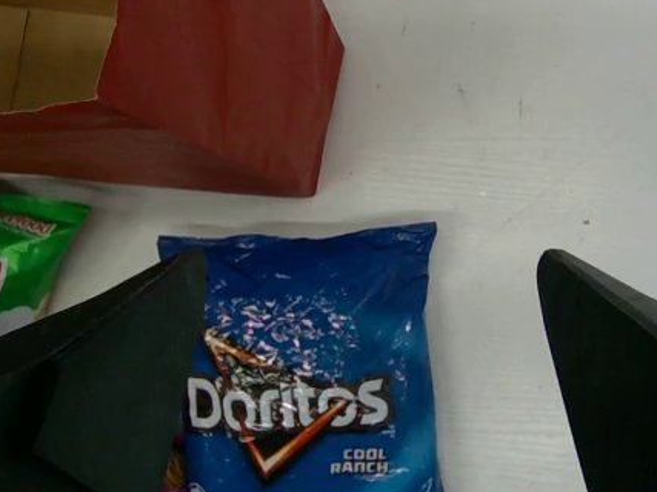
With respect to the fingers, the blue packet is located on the left.
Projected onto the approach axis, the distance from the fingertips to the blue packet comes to 2 in.
